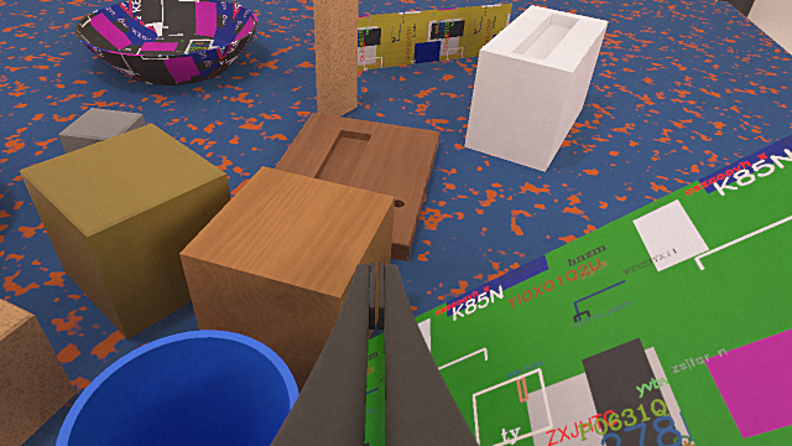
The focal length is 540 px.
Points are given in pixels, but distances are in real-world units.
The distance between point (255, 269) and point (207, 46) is 28.5 cm.
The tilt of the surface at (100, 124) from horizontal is 0 degrees.
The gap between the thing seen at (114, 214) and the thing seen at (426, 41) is 17.3 cm.
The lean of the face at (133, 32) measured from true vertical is 40 degrees.
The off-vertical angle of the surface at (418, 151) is 90 degrees.
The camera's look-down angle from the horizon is 39 degrees.
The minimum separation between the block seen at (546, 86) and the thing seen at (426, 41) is 6.0 cm.
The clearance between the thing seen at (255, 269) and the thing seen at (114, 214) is 1.0 cm.
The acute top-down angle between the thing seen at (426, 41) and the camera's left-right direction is 24 degrees.
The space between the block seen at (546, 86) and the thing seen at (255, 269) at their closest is 12.5 cm.
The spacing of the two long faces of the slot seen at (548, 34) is 1.7 cm.
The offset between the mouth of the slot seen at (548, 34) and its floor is 0.7 cm.
